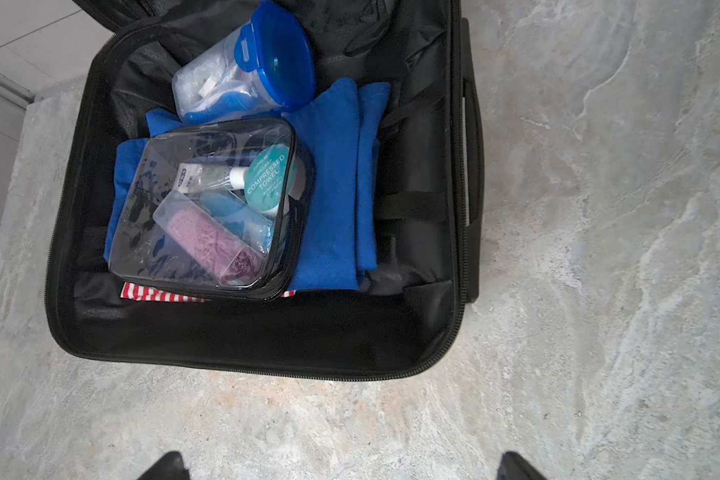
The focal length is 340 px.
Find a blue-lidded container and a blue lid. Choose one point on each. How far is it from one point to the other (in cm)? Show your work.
Blue-lidded container: pixel (251, 76), depth ≈ 31.3 cm
Blue lid: pixel (282, 60), depth ≈ 31.8 cm
Gap in the image plane ≈ 3.2 cm
Depth gap = 31.8 − 31.3 = 0.5 cm
Straight-line distance = √(gap in the image plane² + depth gap²) = √(3.2² + 0.5²) = 3.2 cm
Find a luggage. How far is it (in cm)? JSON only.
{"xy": [373, 5], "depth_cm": 31.7}
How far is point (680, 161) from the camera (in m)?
0.271
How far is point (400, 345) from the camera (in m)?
0.260
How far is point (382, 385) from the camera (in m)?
0.324
